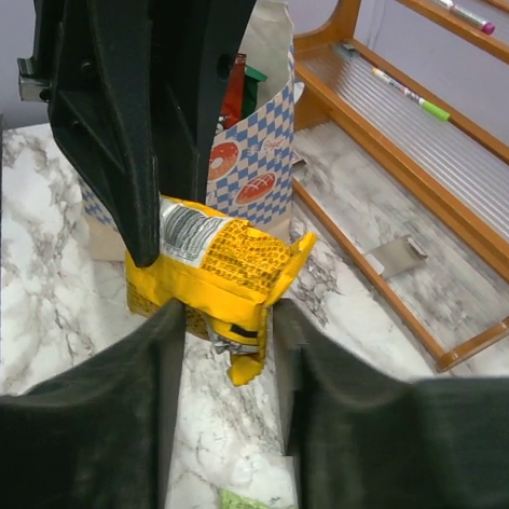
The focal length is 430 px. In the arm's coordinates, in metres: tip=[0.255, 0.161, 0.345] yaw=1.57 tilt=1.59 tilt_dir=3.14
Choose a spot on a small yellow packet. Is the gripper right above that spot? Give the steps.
Small yellow packet: pixel (219, 265)
Going straight down, the gripper lands at: (229, 304)
Error right in the picture ≈ -0.004 m
Error up in the picture ≈ 0.002 m
Picture right, in the arm's axes = (cos(yaw), sin(yaw)) = (cos(1.57), sin(1.57)) = (0.001, 1.000)
Picture up, in the arm's axes = (-sin(yaw), cos(yaw)) = (-1.000, 0.001)
Move = error right × picture right + error up × picture up = -0.004 × (0.001, 1.000) + 0.002 × (-1.000, 0.001) = (-0.002, -0.004) m
Goal = tip + move = (0.255, 0.161) + (-0.002, -0.004) = (0.253, 0.157) m
Distance to move = √((-0.002)² + (-0.004)²) = 0.004 m
Lined up (within 0.02 m)? 0.004 < 0.02, so yes
